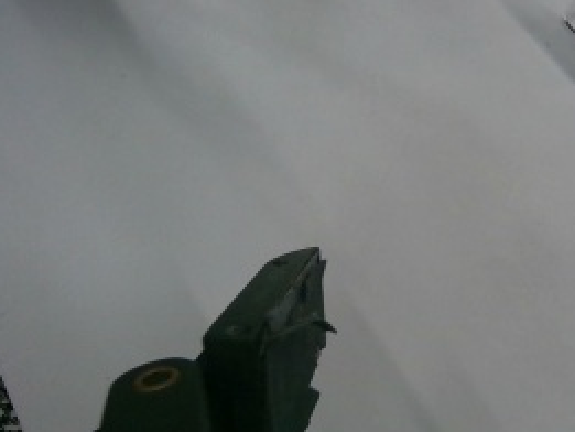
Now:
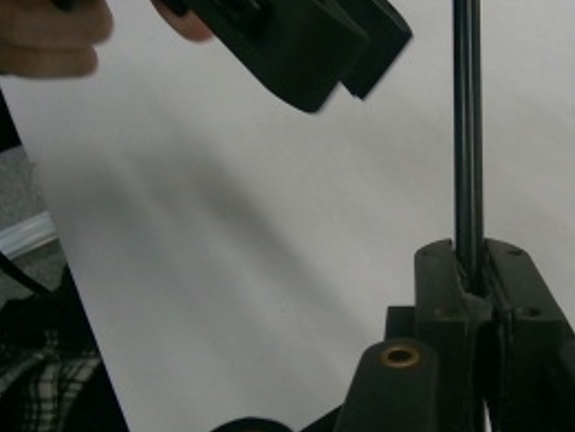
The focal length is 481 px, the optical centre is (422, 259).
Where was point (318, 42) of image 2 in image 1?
moved
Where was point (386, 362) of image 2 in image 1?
on the gripper
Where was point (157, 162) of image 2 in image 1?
out of view
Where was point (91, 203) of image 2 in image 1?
out of view
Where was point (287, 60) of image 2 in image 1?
moved
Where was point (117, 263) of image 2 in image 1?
out of view
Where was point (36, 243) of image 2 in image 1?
out of view
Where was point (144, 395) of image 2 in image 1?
out of view
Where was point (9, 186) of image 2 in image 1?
out of view
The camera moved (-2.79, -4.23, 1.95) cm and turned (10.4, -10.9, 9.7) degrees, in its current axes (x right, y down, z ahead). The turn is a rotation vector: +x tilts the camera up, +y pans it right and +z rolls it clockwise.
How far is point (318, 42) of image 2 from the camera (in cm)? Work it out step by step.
Match in image 1: it moved, so can't triangulate
Estimated depth ~ 9.9 cm
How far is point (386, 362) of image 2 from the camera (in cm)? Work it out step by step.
Match in image 1: it moves with the camera, so can't triangulate
Estimated depth ~ 6.9 cm
